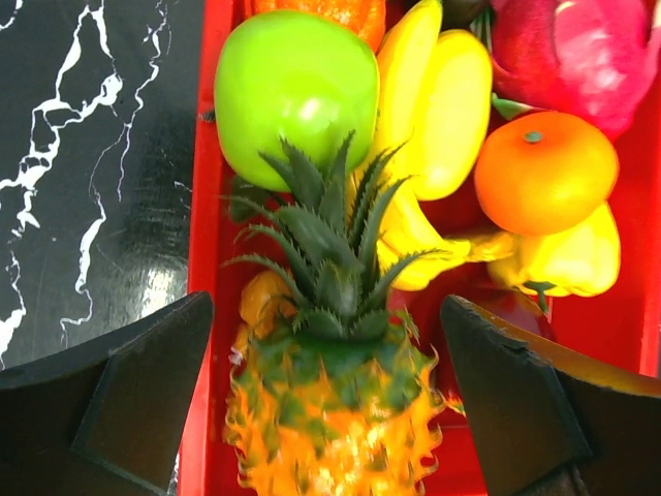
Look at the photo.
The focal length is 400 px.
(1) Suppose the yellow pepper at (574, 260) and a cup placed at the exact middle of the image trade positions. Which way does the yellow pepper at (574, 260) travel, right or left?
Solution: left
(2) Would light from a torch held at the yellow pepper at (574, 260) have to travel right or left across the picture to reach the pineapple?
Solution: left
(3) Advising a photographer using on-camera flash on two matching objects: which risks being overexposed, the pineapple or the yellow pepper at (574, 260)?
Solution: the pineapple
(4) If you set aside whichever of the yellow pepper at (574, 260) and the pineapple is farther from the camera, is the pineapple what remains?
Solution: yes
